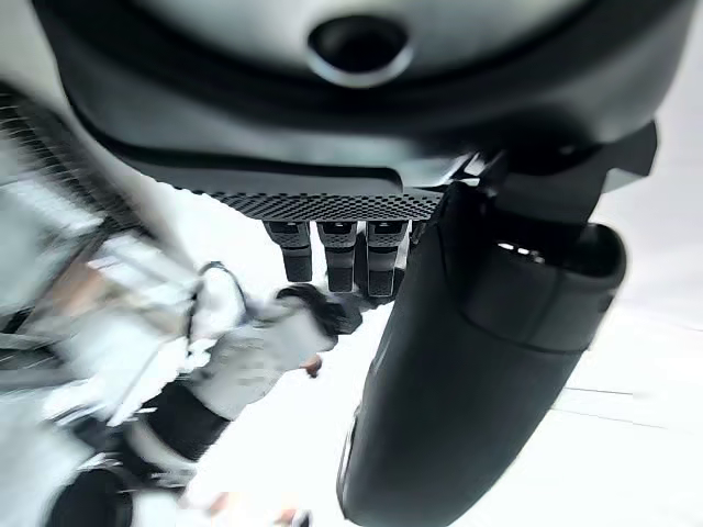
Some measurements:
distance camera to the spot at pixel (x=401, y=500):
79mm
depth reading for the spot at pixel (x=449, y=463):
70mm
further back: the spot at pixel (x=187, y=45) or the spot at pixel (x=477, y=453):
The spot at pixel (x=477, y=453)
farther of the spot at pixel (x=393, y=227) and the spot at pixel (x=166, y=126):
The spot at pixel (x=393, y=227)
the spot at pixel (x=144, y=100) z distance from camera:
45mm
